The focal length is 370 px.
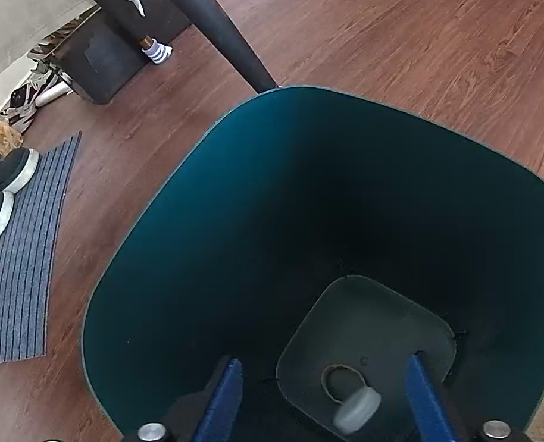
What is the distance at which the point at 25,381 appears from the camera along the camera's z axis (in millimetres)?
560

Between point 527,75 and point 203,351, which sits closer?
point 203,351

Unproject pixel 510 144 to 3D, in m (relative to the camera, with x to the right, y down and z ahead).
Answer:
(0.349, -0.127, 0.455)

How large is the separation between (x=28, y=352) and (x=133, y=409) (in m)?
0.60

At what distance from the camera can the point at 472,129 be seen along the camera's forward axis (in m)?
0.49

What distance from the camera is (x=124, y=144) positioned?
75.1 cm

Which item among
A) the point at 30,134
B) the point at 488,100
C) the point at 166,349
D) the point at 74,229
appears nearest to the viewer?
the point at 166,349

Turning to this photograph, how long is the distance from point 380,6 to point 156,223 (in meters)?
0.77

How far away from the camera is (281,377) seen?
0.41 meters

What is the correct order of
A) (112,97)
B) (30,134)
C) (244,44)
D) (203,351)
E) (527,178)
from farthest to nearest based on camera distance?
(30,134)
(112,97)
(244,44)
(203,351)
(527,178)

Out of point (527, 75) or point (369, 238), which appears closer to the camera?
point (369, 238)

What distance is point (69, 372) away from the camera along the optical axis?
529mm

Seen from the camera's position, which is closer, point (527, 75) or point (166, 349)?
point (166, 349)

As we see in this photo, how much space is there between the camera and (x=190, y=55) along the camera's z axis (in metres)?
0.84

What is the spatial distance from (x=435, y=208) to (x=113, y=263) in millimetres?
208

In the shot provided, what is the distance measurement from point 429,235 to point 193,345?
0.693 ft

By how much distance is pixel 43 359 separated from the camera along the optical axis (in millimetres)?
565

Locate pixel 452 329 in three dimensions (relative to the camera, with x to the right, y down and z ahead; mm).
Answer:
(201, 120, 360)

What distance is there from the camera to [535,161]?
42.9cm

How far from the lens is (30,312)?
2.071 ft

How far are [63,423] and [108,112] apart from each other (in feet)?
2.36

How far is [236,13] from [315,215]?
2.643 feet

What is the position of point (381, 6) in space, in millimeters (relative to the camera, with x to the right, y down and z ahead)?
(230, -505, 715)
